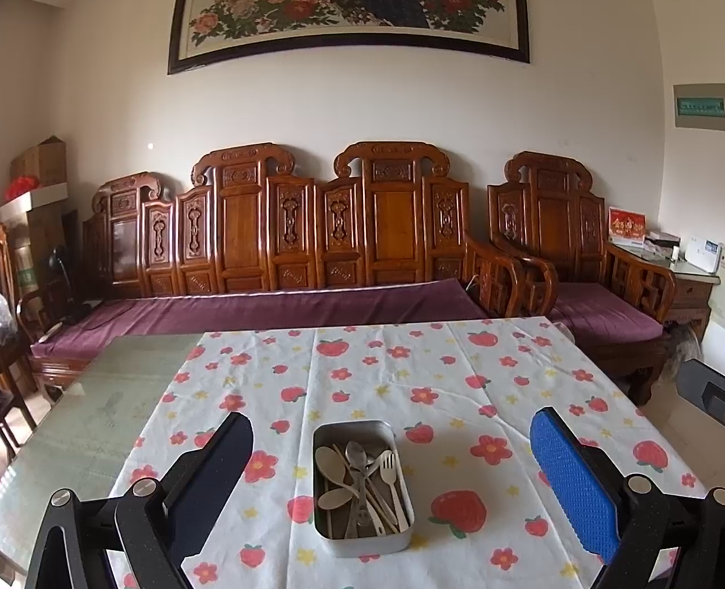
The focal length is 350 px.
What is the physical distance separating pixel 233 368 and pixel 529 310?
3.302 ft

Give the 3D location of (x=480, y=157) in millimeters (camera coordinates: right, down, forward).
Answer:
(551, -666, 1502)

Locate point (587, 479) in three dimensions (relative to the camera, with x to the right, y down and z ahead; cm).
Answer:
(5.7, 4.7, 6.6)

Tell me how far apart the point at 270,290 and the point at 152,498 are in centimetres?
153.7

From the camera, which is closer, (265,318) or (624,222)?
(265,318)

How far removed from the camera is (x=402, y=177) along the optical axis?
4.900 feet

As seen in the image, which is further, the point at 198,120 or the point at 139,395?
the point at 198,120

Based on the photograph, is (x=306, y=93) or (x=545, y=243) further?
(x=545, y=243)

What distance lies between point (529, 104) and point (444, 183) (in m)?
0.644

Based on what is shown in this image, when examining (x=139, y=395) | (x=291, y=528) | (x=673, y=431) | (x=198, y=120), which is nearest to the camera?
(x=291, y=528)

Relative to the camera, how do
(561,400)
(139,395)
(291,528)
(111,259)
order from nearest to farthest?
(291,528)
(561,400)
(139,395)
(111,259)

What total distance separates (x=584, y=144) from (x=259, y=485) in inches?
78.67

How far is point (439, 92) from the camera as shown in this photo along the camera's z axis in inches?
55.03

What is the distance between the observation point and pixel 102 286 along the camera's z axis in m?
1.533

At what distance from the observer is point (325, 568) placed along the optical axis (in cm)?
32.5

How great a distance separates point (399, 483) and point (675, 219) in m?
2.188

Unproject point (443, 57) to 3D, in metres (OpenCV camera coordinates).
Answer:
(0.355, -1.140, 1.331)

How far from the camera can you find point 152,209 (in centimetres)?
150.1

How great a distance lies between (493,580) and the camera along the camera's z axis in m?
0.286

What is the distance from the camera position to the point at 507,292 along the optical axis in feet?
3.697

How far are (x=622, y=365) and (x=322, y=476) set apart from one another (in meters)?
1.219

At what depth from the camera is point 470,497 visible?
41.8cm

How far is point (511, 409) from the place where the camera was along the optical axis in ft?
1.922
